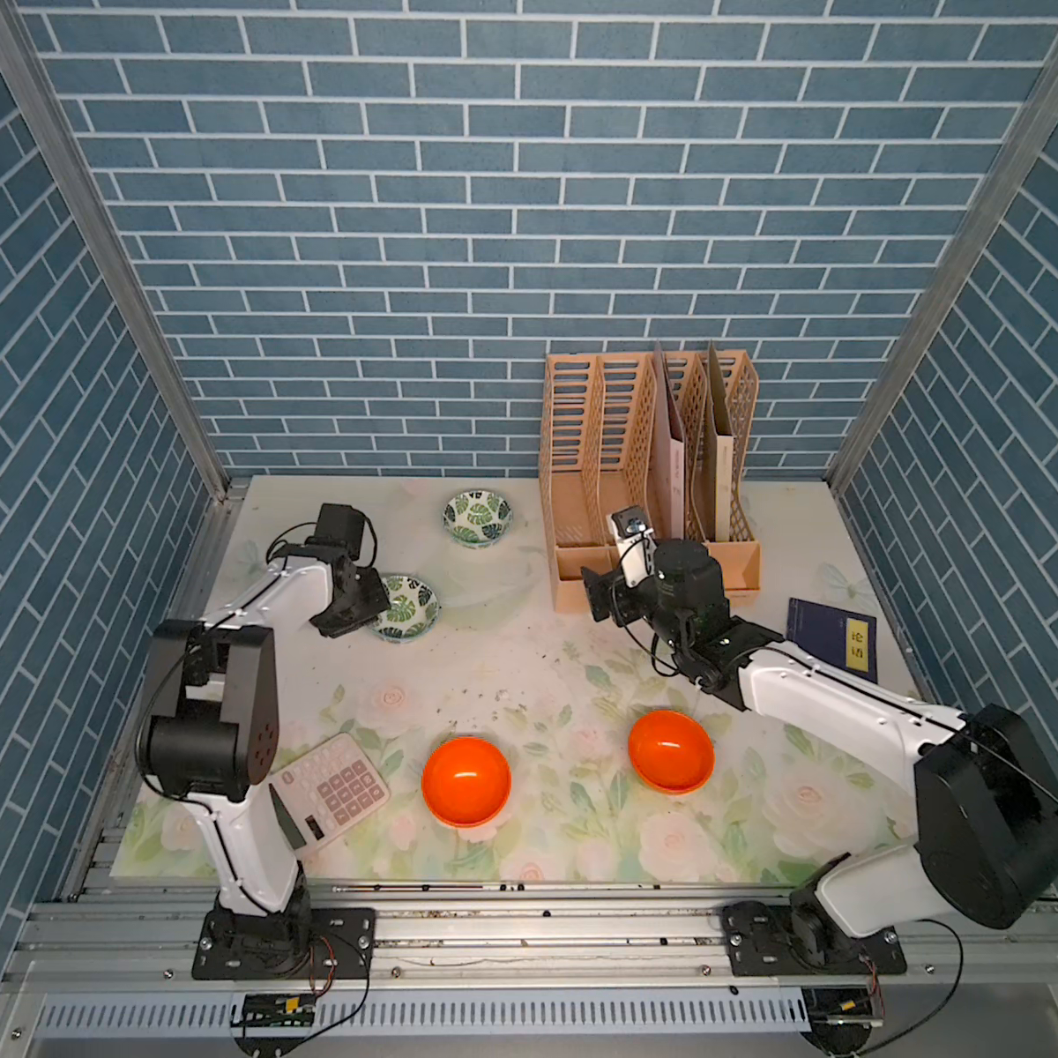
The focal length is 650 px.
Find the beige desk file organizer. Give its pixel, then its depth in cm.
(624, 433), 116.7 cm
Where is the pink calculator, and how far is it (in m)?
(322, 791), 0.847 m
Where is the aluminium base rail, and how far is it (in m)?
(112, 950), 0.768 m
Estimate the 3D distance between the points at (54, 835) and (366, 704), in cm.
41.0
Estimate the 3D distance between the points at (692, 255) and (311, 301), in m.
0.57
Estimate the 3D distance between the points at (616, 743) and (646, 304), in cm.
65.1
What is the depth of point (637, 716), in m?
0.94
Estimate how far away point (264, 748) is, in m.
0.53
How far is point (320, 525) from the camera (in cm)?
79.9
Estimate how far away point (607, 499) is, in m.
1.20
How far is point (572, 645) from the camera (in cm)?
101.2
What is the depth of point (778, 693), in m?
0.59
